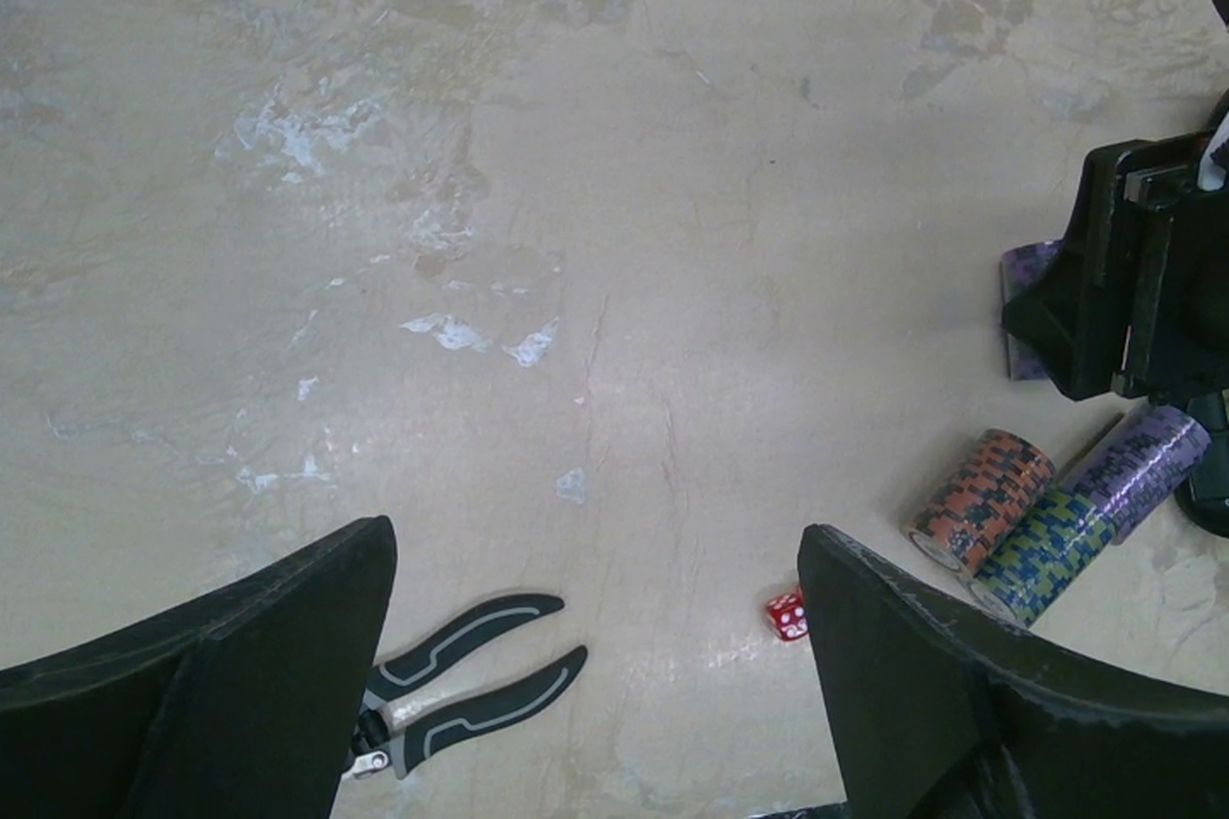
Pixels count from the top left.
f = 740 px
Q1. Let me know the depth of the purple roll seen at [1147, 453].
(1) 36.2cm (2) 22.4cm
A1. 1

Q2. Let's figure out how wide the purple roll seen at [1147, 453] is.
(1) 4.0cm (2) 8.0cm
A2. 1

